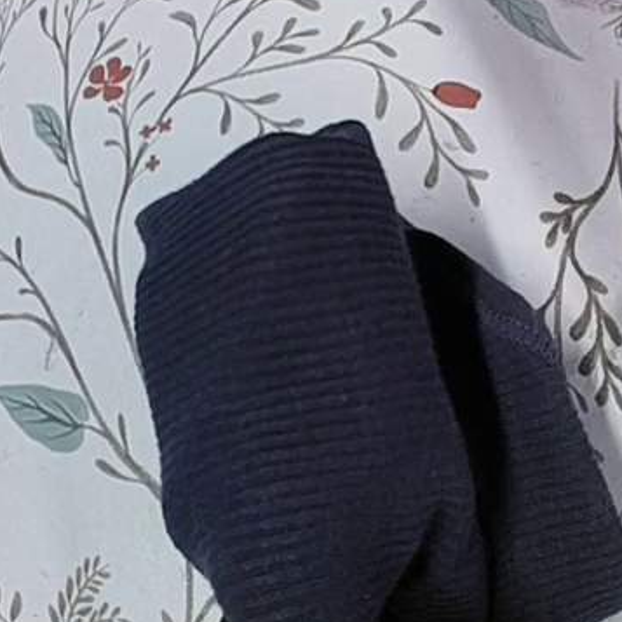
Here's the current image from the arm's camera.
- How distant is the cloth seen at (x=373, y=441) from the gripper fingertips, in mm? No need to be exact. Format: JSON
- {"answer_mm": 43}
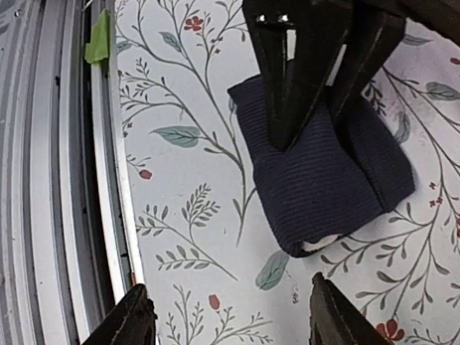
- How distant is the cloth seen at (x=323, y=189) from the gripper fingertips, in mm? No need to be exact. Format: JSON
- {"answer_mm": 71}
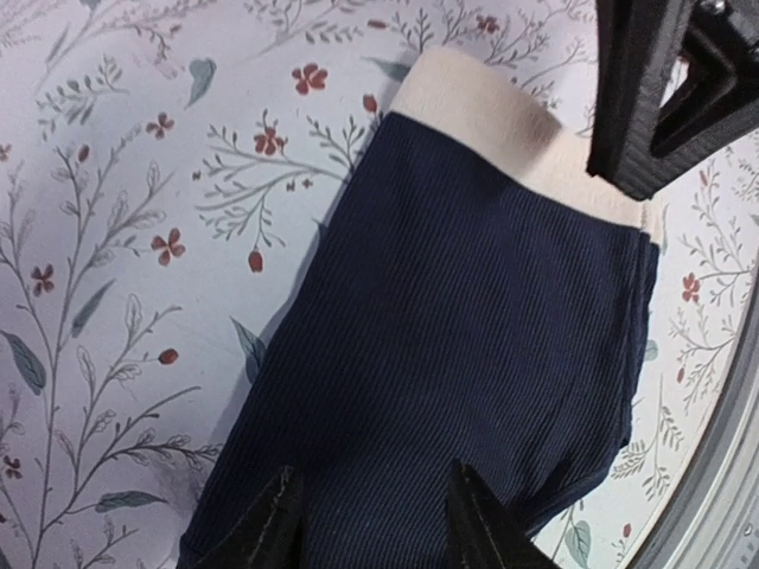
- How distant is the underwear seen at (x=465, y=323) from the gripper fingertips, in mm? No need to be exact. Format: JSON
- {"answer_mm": 76}
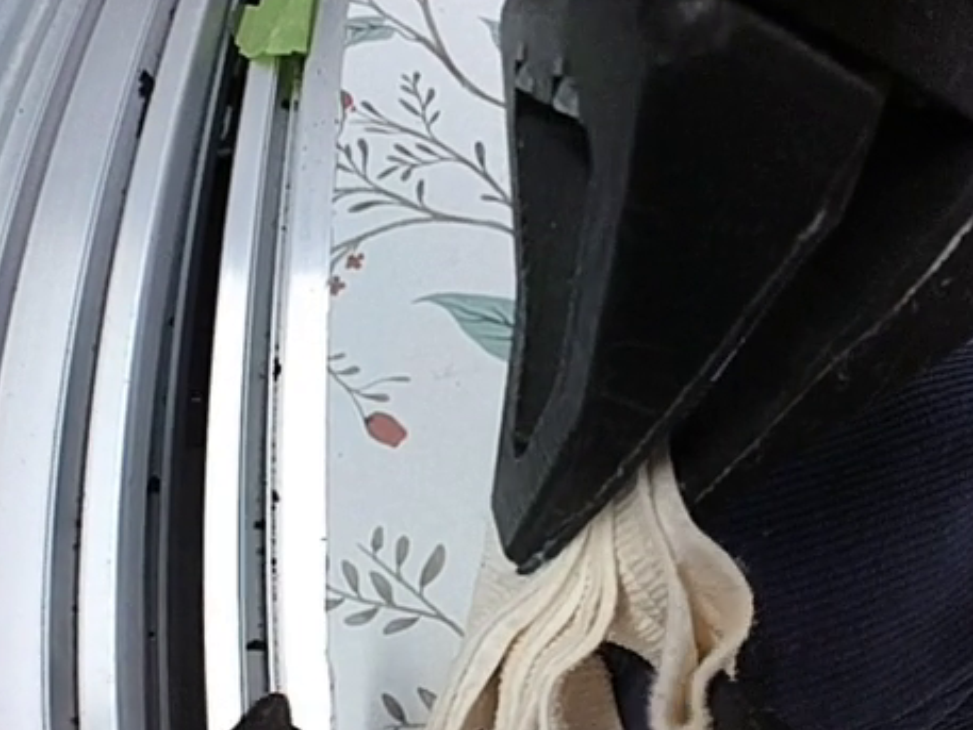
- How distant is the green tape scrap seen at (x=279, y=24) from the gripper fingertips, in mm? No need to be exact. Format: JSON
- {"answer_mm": 202}
